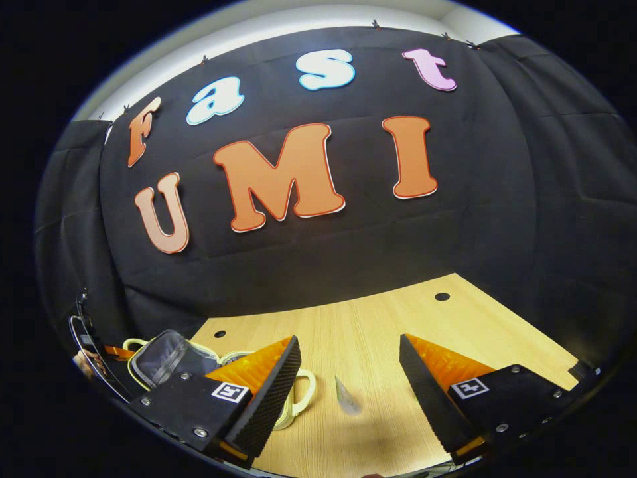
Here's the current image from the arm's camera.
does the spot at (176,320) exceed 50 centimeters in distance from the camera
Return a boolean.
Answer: True
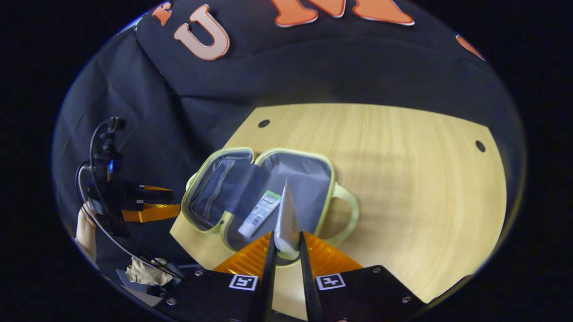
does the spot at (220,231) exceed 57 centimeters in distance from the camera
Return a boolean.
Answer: False
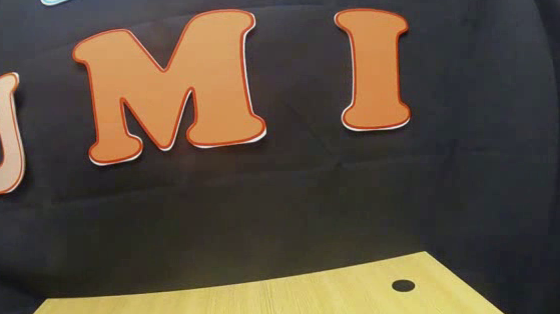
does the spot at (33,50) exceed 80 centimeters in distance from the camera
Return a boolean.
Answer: False
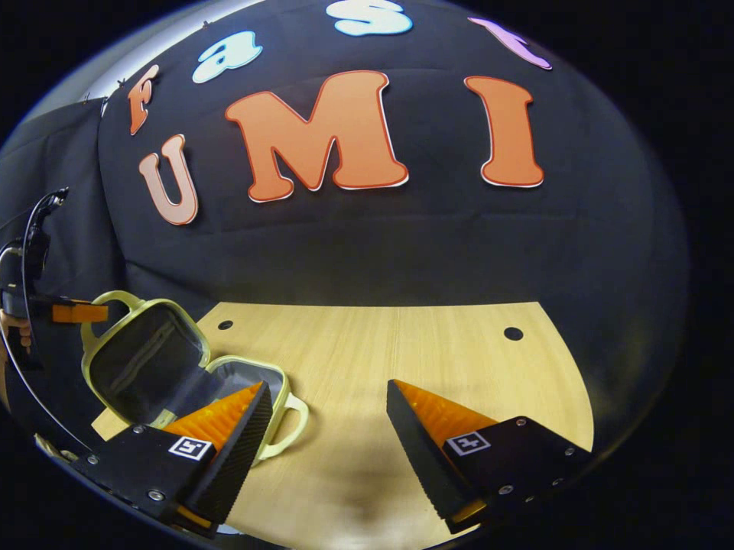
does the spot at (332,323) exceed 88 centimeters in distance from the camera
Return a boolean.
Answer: False
